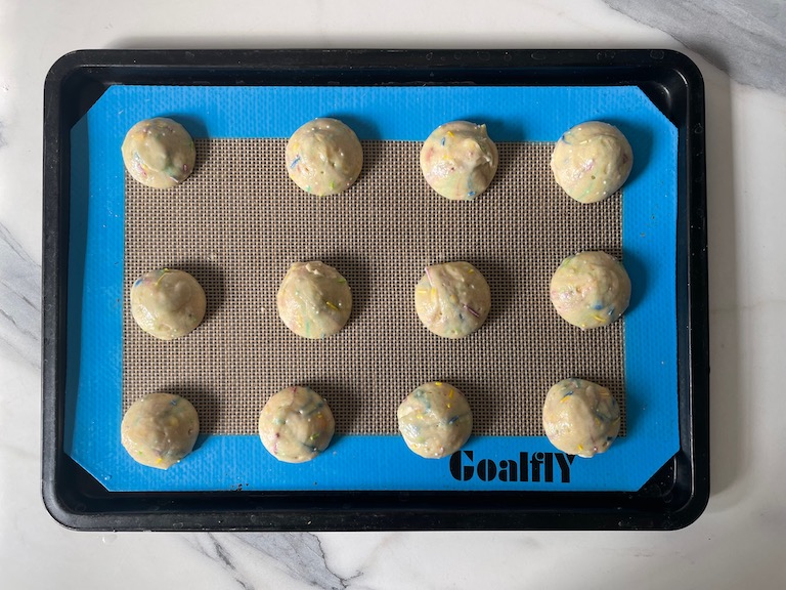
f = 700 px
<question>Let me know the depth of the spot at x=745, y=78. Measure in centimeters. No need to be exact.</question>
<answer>That's 49 centimeters.</answer>
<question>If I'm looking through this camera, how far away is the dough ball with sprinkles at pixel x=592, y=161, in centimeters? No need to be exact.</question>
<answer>Depth: 46 centimeters.</answer>
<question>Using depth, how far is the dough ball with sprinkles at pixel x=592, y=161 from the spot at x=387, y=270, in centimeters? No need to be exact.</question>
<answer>approx 15 centimeters</answer>
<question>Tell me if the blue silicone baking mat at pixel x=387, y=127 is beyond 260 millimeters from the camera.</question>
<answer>Yes.</answer>
